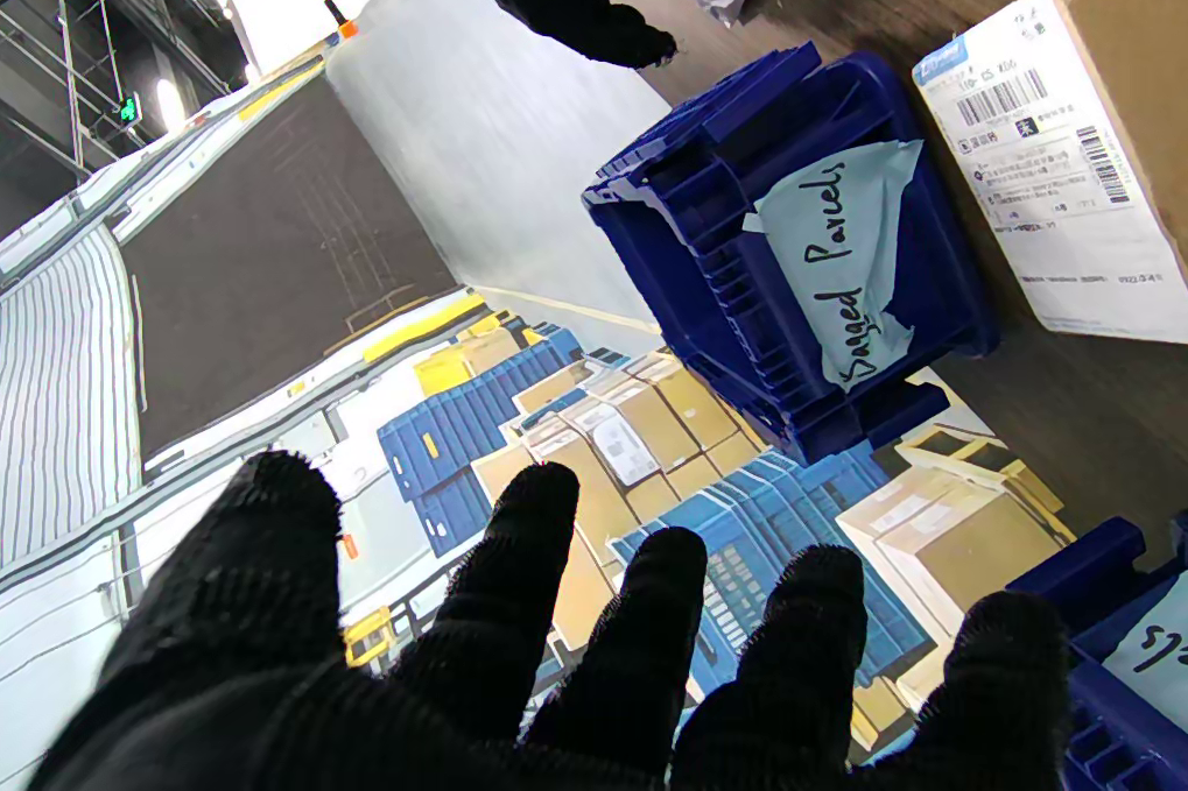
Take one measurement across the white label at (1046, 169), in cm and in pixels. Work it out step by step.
Real size ≈ 12.4 cm
Edge pixels: (979, 25), (1123, 336)
Size in the image = √((1123 - 979)² + (336 - 25)²) = 343 px
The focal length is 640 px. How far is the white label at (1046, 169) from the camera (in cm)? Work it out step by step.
Depth = focal length × real size / size in the image = 640 × 12.4 / 343 = 23.1 cm
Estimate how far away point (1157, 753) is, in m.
0.232
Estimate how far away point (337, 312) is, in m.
0.749
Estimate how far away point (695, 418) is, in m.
0.597
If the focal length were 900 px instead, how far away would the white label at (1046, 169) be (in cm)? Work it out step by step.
Depth = focal length × real size / size in the image = 900 × 12.4 / 343 = 32.5 cm
